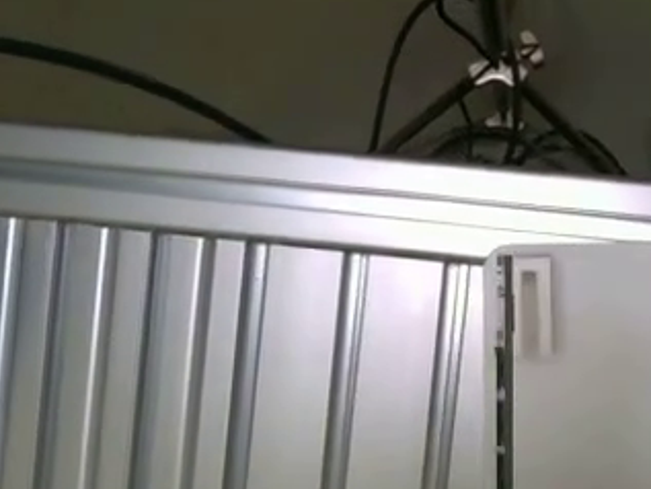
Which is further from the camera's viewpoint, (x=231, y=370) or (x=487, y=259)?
(x=231, y=370)

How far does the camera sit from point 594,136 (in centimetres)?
111.0

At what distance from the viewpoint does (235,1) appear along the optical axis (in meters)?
1.242

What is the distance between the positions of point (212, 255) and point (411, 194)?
0.274 feet

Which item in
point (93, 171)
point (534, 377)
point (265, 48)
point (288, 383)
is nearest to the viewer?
point (534, 377)

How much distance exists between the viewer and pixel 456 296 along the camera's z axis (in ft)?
1.017

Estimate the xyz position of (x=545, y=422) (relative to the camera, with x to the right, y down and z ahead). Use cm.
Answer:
(8.2, 6.6, 29.2)

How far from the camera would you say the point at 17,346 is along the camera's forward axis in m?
0.351

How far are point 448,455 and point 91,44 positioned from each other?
3.689 ft

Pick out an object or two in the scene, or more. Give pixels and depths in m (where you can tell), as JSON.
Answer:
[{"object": "thin dark ram", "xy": [504, 414]}, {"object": "white holder", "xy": [619, 457], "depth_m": 0.285}]

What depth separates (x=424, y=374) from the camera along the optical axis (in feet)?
1.023

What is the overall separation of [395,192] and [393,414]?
8.7 cm

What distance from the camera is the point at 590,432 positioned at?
0.944ft

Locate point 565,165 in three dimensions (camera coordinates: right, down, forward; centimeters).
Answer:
(30.5, -10.1, 99.7)

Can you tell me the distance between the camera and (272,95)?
1.219 meters

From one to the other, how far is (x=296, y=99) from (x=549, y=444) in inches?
38.19

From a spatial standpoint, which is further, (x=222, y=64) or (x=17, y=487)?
(x=222, y=64)

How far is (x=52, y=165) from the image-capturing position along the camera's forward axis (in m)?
0.350
